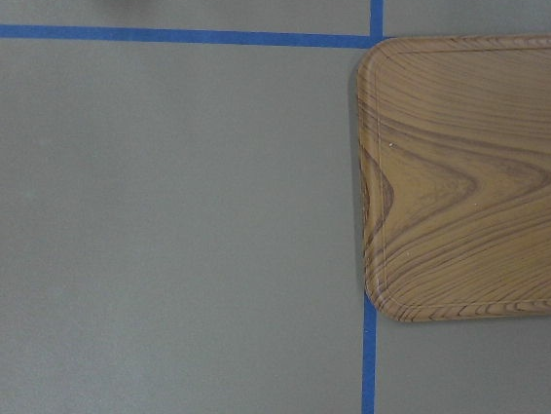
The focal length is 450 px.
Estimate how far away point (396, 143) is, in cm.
34.2
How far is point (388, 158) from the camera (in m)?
0.34
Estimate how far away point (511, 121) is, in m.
0.34
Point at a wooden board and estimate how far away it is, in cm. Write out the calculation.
Location: (492, 134)
Edges: (489, 37), (497, 316)
Size in pixels = √((497 - 489)² + (316 - 37)²) = 279 px
Real size ≈ 21.3 cm
Distance from the camera = focal length · real size / size in pixels = 450 · 21.3 / 279 = 34.4 cm
